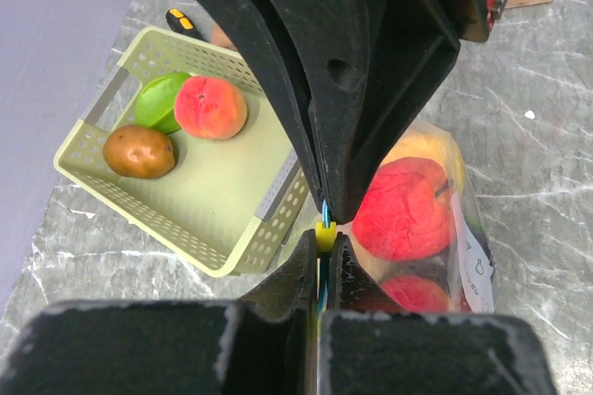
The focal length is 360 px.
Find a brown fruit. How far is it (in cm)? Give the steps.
Pixel: (138, 148)
Edge pixels: (136, 177), (142, 127)
Apparent span = √((142 − 136)² + (177 − 127)²) = 50 px
Physical span ≈ 6.2 cm
Distance = focal length × physical span / apparent span = 360 × 6.2 / 50 = 44.6 cm
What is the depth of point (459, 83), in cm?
39.4
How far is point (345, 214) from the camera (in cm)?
14.0
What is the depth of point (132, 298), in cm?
42.7
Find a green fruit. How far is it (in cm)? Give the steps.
Pixel: (155, 100)
Edge pixels: (154, 129), (166, 75)
Apparent span = √((166 − 154)² + (129 − 75)²) = 55 px
Physical span ≈ 7.0 cm
Distance = focal length × physical span / apparent span = 360 × 7.0 / 55 = 45.8 cm
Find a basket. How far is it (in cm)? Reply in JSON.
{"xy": [218, 209], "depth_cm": 42.9}
